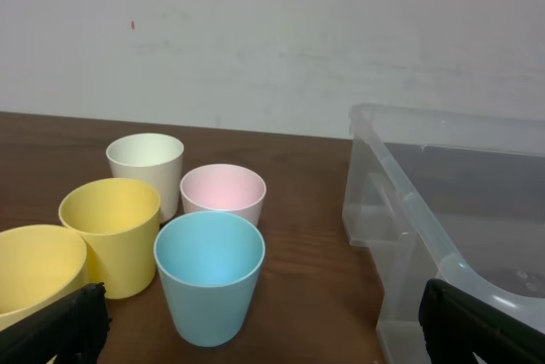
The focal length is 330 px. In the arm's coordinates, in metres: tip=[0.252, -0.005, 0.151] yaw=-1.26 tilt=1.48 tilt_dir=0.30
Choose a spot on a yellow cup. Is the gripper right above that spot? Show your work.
Yellow cup: pixel (108, 210)
Going straight down, the gripper lands: below the picture
Gap right in the picture ≈ -0.129 m
Gap up in the picture ≈ 0.190 m
Picture right, in the arm's axes = (cos(yaw), sin(yaw)) = (cos(-1.26), sin(-1.26)) = (0.306, -0.952)
Picture up, in the arm's axes = (-sin(yaw), cos(yaw)) = (0.952, 0.306)
Move = gap right × picture right + gap up × picture up = -0.129 × (0.306, -0.952) + 0.190 × (0.952, 0.306) = (0.141, 0.181) m
New position = tip + move = (0.252, -0.005) + (0.141, 0.181) = (0.393, 0.176) m
Length of the move = √(0.141² + 0.181²) = 0.229 m
Lined up (within 0.02 m)? 0.229 ≥ 0.02, so no
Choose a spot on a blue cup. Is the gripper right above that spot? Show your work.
Blue cup: pixel (209, 244)
Going straight down, the gripper lands: below the picture
Gap right in the picture ≈ -0.028 m
Gap up in the picture ≈ 0.146 m
Picture right, in the arm's axes = (cos(yaw), sin(yaw)) = (cos(-1.26), sin(-1.26)) = (0.306, -0.952)
Picture up, in the arm's axes = (-sin(yaw), cos(yaw)) = (0.952, 0.306)
Move = gap right × picture right + gap up × picture up = -0.028 × (0.306, -0.952) + 0.146 × (0.952, 0.306) = (0.130, 0.071) m
New position = tip + move = (0.252, -0.005) + (0.130, 0.071) = (0.382, 0.066) m
Length of the move = √(0.130² + 0.071²) = 0.148 m
Lined up (within 0.02 m)? 0.148 ≥ 0.02, so no
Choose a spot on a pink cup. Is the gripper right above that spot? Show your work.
Pink cup: pixel (222, 187)
Going straight down, the gripper lands: below the picture
Gap right in the picture ≈ -0.025 m
Gap up in the picture ≈ 0.249 m
Picture right, in the arm's axes = (cos(yaw), sin(yaw)) = (cos(-1.26), sin(-1.26)) = (0.306, -0.952)
Picture up, in the arm's axes = (-sin(yaw), cos(yaw)) = (0.952, 0.306)
Move = gap right × picture right + gap up × picture up = -0.025 × (0.306, -0.952) + 0.249 × (0.952, 0.306) = (0.229, 0.100) m
New position = tip + move = (0.252, -0.005) + (0.229, 0.100) = (0.481, 0.095) m
Length of the move = √(0.229² + 0.100²) = 0.250 m
Lined up (within 0.02 m)? 0.250 ≥ 0.02, so no
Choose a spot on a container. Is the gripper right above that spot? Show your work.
Container: pixel (460, 208)
Going straight down, the gripper lands: below the picture
Gap right in the picture ≈ 0.276 m
Gap up in the picture ≈ 0.275 m
Picture right, in the arm's axes = (cos(yaw), sin(yaw)) = (cos(-1.26), sin(-1.26)) = (0.306, -0.952)
Picture up, in the arm's axes = (-sin(yaw), cos(yaw)) = (0.952, 0.306)
Move = gap right × picture right + gap up × picture up = 0.276 × (0.306, -0.952) + 0.275 × (0.952, 0.306) = (0.346, -0.179) m
New position = tip + move = (0.252, -0.005) + (0.346, -0.179) = (0.598, -0.184) m
Length of the move = √(0.346² + (-0.179)²) = 0.390 m
Lined up (within 0.02 m)? 0.390 ≥ 0.02, so no
